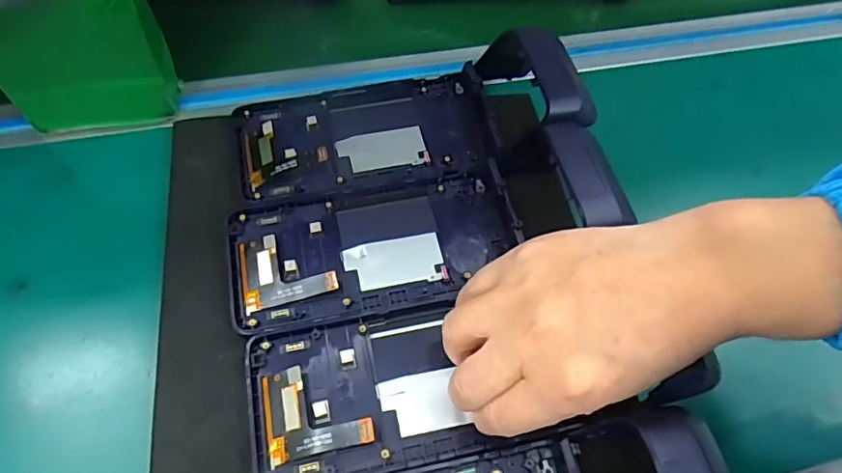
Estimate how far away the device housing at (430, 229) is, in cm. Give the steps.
Edges: (232, 288), (616, 180)
Actual size: about 22.0 cm
Size in pixels = sqrt((616 - 232)^2 + (288 - 180)^2) = 399 px
Focal length: about 550 px
Distance from the camera = focal length * actual size / size in pixels = 550 * 22.0 / 399 = 30.3 cm
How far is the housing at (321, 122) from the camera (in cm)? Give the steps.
Edges: (242, 170), (578, 73)
Actual size: about 22.1 cm
Size in pixels = sqrt((578 - 242)^2 + (170 - 73)^2) = 350 px
Distance from the camera = focal length * actual size / size in pixels = 550 * 22.1 / 350 = 34.7 cm
